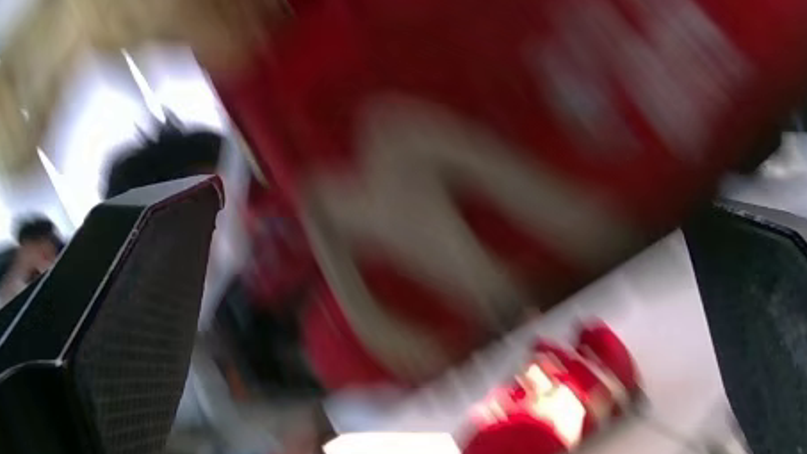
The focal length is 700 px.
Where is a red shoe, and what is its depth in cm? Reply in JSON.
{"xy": [569, 392], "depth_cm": 51.7}
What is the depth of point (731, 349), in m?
0.091
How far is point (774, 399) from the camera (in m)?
0.080
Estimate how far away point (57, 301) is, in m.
0.066
